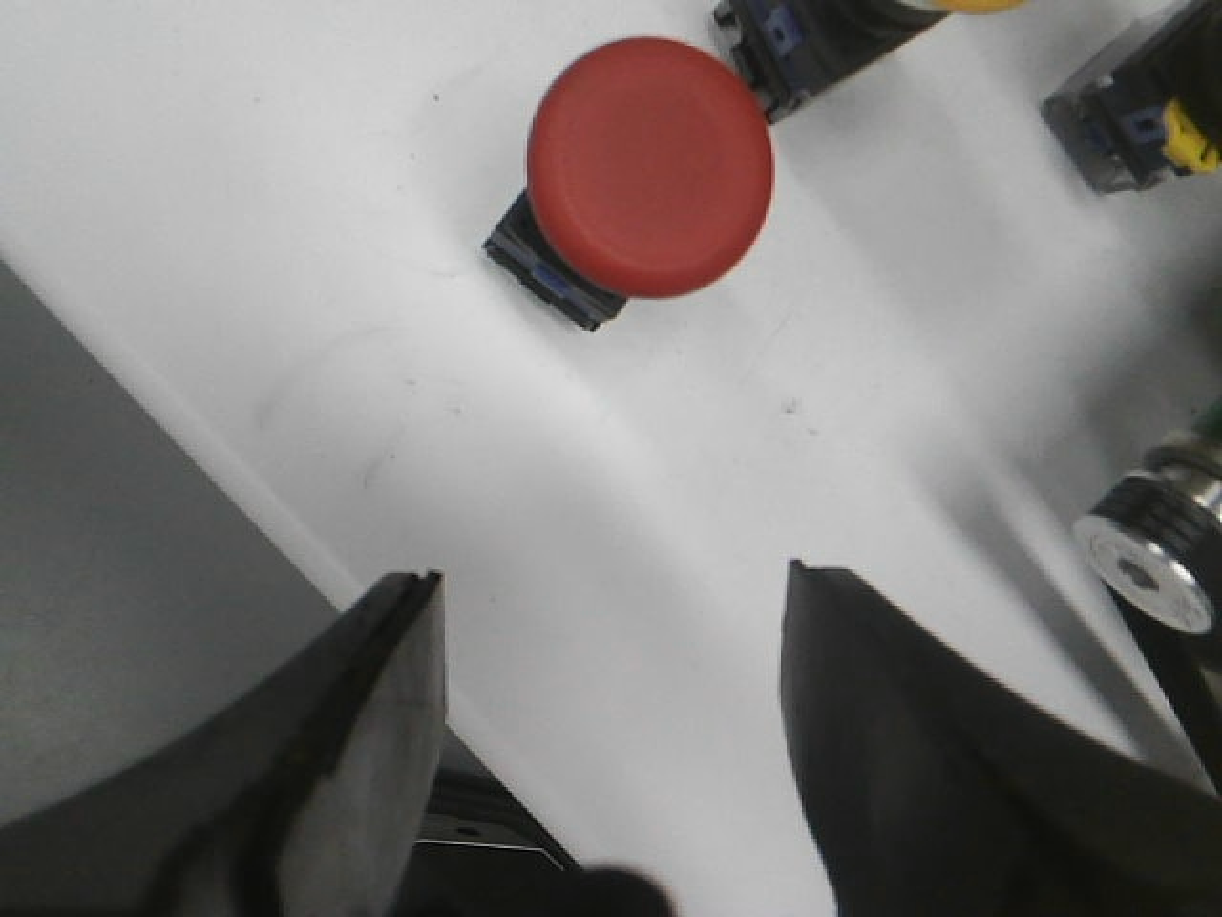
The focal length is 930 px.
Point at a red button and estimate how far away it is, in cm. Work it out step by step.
Location: (652, 148)
Edge pixels: (527, 168), (772, 168)
Span in the image = 772 − 527 = 245 px
Real span ≈ 3.8 cm
Distance from the camera = focal length × real span / span in the image = 930 × 3.8 / 245 = 14.4 cm
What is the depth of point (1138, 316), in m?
0.24
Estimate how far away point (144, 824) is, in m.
0.07
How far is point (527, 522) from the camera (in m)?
0.21
